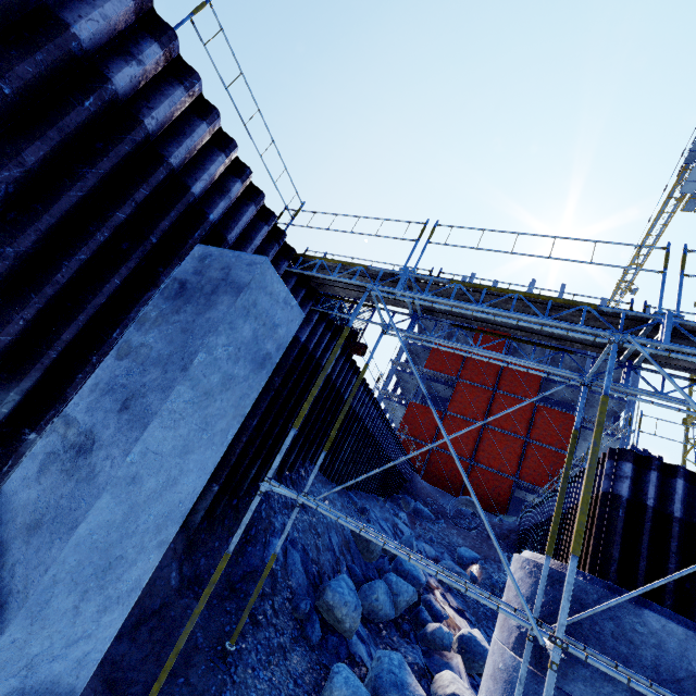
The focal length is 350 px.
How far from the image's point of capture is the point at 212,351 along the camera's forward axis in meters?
1.88

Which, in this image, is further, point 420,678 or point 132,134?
point 420,678

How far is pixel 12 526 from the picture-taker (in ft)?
5.22

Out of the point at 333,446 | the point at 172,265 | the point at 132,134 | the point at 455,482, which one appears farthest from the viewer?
the point at 455,482

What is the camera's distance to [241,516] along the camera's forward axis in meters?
8.29

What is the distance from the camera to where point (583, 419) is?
33594 millimetres

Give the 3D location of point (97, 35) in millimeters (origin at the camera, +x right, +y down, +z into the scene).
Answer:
(-2884, -3597, 4004)

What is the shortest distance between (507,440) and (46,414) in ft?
118

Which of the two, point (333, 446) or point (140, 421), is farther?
point (333, 446)

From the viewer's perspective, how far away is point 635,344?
4824 millimetres

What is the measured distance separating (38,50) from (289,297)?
4.11 m

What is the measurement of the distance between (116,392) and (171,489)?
1.96ft

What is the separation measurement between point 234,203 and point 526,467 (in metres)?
34.7

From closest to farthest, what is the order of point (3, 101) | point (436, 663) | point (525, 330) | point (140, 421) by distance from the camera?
point (140, 421) < point (3, 101) < point (525, 330) < point (436, 663)

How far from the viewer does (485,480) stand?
3266cm

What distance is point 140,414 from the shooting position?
1.71 m

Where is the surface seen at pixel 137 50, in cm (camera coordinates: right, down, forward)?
(-264, -373, 437)

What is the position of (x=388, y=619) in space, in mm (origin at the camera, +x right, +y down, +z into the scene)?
(1165, 7748, 9938)

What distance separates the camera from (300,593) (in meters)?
7.91

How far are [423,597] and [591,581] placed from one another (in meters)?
8.53

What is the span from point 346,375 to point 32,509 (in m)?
10.7

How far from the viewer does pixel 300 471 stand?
10781 mm

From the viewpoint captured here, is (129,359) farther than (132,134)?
No
